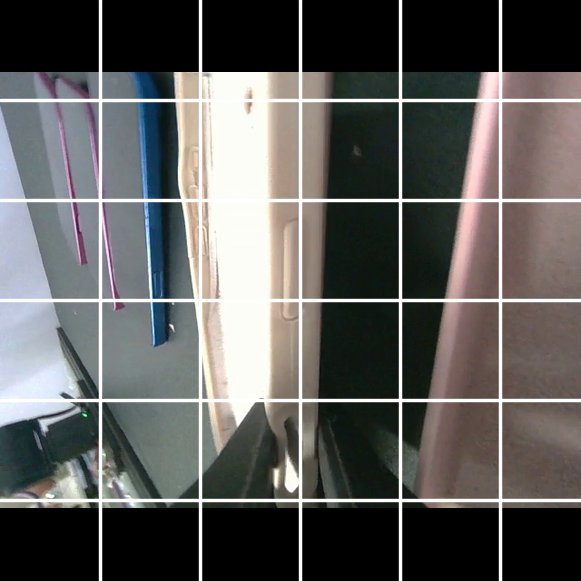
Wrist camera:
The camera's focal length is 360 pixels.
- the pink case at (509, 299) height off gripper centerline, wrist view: Up by 43 millimeters
